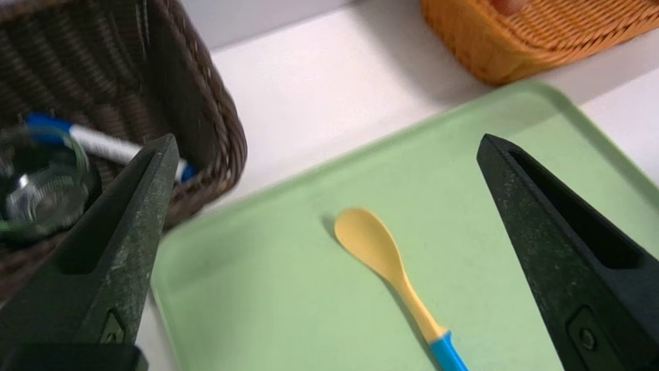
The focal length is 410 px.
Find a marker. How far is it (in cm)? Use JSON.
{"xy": [117, 150], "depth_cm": 31.6}
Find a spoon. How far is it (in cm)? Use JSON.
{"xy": [363, 235], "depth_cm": 29.4}
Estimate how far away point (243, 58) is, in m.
0.398
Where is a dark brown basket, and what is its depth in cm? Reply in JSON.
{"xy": [89, 53], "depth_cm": 32.0}
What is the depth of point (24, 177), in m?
0.297
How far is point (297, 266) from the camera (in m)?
0.294
